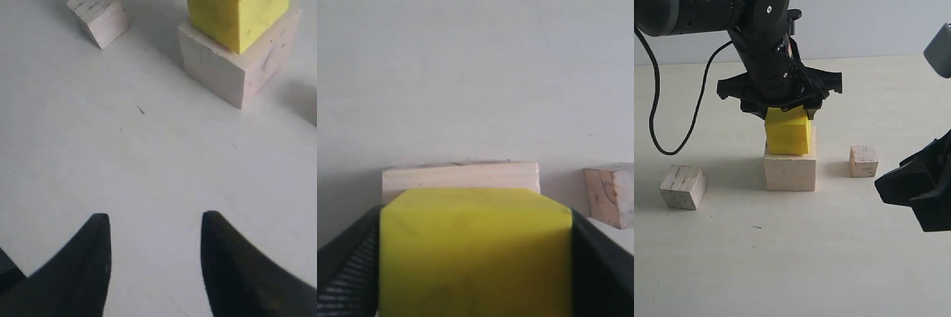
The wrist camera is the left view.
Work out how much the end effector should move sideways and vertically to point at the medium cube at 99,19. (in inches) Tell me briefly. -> 2.3 inches to the left and 3.1 inches up, roughly.
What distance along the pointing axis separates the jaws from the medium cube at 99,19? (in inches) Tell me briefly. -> Around 12.4 inches to go.
